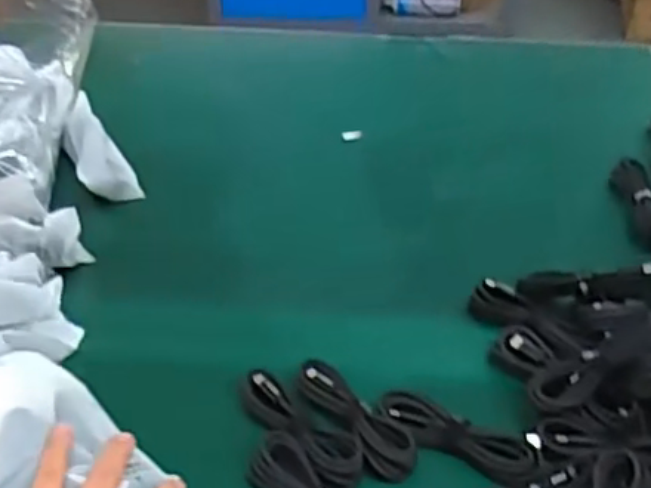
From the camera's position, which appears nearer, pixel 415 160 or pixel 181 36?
pixel 415 160

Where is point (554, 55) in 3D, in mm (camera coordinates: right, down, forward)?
(268, -220, 995)

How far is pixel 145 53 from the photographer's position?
98.3 cm

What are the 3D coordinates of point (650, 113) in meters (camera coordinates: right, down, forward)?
(0.351, -0.140, 0.914)

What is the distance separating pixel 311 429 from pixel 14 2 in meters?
0.571

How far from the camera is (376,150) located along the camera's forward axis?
87.5 cm

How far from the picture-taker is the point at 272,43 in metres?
1.033

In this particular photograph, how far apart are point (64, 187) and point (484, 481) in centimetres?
46.7

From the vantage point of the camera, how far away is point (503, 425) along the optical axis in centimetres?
60.0

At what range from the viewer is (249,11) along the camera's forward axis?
238.1 cm

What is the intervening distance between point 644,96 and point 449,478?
57.7 cm

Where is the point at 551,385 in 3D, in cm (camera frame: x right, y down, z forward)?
(15.5, 9.8, 56.9)

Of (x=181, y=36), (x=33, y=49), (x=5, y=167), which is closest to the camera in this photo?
(x=5, y=167)

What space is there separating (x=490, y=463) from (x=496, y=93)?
0.518 metres

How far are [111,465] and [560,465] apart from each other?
288mm

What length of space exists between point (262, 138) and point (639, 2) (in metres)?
2.078

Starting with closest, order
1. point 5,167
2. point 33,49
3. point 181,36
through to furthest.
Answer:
point 5,167 → point 33,49 → point 181,36

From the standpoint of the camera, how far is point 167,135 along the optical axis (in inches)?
34.11

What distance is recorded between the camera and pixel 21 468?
0.490 metres

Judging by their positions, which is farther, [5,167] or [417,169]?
[417,169]

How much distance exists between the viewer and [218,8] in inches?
95.12

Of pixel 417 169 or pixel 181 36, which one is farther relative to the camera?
pixel 181 36

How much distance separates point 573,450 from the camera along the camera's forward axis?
1.783ft
